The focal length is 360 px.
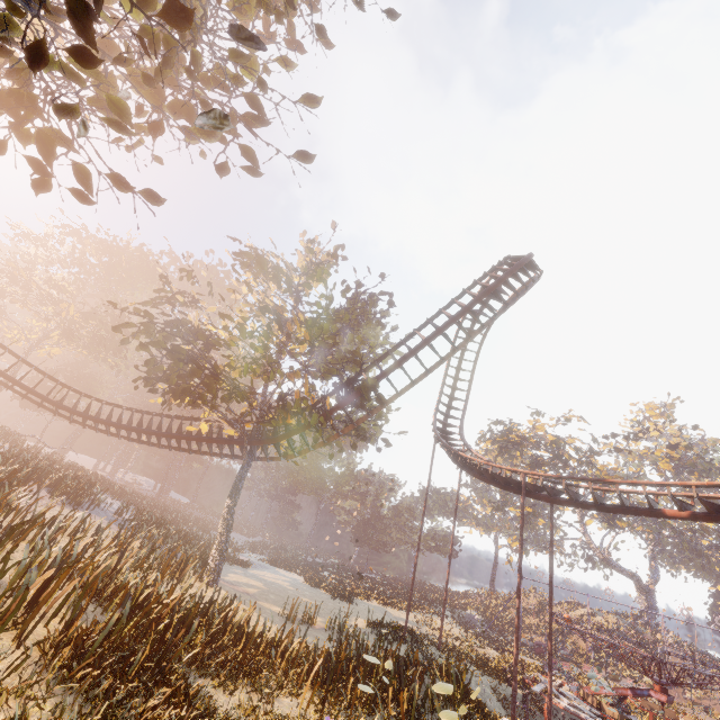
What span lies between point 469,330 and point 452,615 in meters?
30.5

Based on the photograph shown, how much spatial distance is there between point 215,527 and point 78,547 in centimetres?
5360

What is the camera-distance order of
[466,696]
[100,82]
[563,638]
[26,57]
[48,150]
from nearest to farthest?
[26,57], [100,82], [48,150], [466,696], [563,638]

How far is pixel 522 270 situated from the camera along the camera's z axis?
19500 mm

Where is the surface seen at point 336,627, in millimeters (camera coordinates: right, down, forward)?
(-1231, 14264, 19219)

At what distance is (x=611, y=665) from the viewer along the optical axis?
36.0 metres

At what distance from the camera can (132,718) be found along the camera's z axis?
4.72m

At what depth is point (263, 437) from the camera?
2005cm

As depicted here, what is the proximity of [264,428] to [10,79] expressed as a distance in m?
17.1

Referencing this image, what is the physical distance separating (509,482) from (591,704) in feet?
42.5

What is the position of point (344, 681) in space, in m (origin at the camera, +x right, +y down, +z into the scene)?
(-0.50, 10.62, 11.91)

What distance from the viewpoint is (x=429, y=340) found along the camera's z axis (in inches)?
691

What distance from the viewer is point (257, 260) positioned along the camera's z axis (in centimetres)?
1873

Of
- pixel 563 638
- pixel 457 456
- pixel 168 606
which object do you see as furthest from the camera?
pixel 563 638

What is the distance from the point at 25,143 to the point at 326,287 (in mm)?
17034

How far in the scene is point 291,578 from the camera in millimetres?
30234

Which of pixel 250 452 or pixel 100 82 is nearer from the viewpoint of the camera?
pixel 100 82

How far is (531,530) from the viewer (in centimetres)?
6725

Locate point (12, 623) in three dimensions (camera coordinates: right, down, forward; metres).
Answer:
(-5.69, 4.32, 5.90)

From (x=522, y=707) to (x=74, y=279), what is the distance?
171 ft

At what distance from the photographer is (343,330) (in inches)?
732

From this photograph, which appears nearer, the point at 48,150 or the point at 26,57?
the point at 26,57
